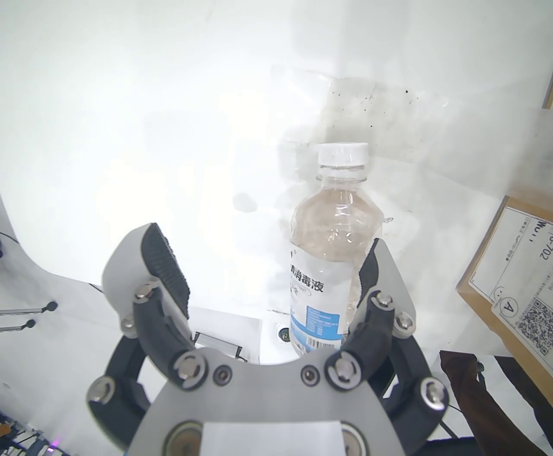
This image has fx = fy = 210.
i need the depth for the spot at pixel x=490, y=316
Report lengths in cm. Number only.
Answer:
15.9
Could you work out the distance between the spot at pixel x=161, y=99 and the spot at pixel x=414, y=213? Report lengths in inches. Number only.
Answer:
8.8
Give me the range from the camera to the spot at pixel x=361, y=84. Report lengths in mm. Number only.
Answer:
135
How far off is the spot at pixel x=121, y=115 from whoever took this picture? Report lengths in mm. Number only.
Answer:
164
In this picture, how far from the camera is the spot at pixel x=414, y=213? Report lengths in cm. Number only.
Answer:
16.6
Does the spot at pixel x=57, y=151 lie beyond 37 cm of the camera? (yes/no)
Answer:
No
